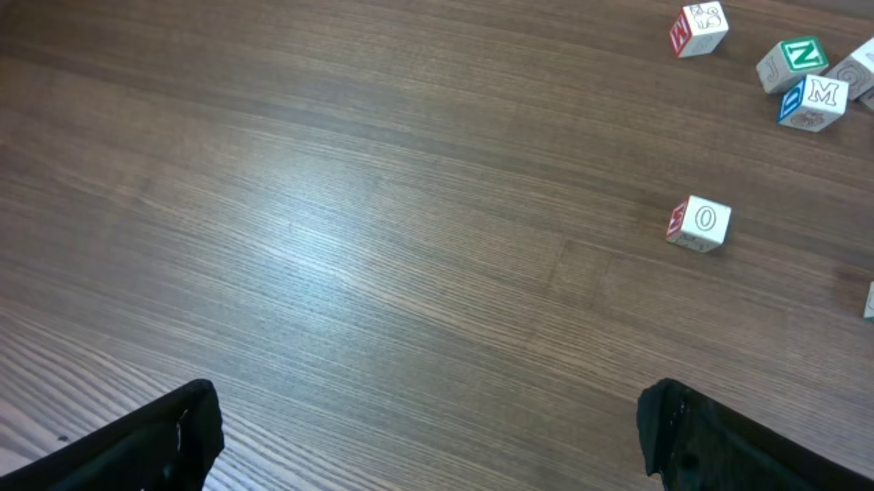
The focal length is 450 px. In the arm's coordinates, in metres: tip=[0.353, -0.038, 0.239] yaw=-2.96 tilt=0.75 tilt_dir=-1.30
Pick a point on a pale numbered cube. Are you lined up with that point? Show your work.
Pale numbered cube: at (796, 59)
Where the gripper would land if it went straight down: (461, 387)
Error right in the picture ≈ 0.280 m
Error up in the picture ≈ 0.263 m
Picture right, in the arm's axes = (cos(yaw), sin(yaw)) = (cos(-2.96), sin(-2.96)) = (-0.984, -0.181)
Picture up, in the arm's axes = (-sin(yaw), cos(yaw)) = (0.181, -0.984)
Move = error right * picture right + error up * picture up = 0.280 * (-0.984, -0.181) + 0.263 * (0.181, -0.984) = (-0.228, -0.309) m
New position = tip + move = (0.353, -0.038) + (-0.228, -0.309) = (0.125, -0.347) m
Length of the move = sqrt((-0.228)^2 + (-0.309)^2) = 0.384 m
Lined up (within 0.02 m)? 0.384 >= 0.02, so no
